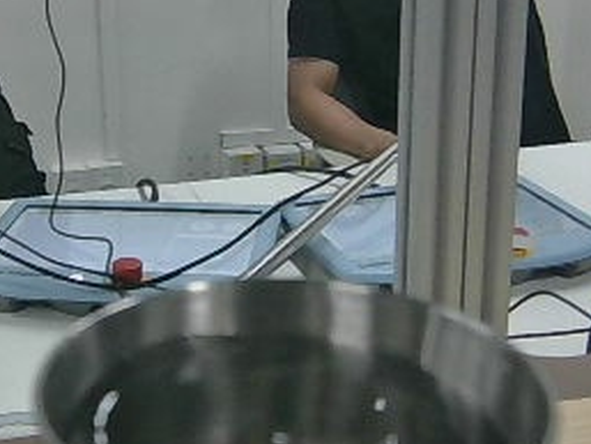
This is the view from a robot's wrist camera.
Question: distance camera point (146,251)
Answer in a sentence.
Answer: It's roughly 1.03 m from the lens.

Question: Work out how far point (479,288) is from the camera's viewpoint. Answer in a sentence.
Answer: Its depth is about 0.63 m.

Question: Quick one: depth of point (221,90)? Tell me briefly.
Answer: Somewhere near 2.60 m.

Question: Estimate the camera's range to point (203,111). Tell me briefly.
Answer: About 2.61 m from the camera.

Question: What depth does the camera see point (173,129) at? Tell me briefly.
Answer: About 2.59 m from the camera.

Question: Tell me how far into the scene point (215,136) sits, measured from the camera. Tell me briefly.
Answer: Looks like 2.64 m.

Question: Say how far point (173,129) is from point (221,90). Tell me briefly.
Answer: Roughly 0.15 m.

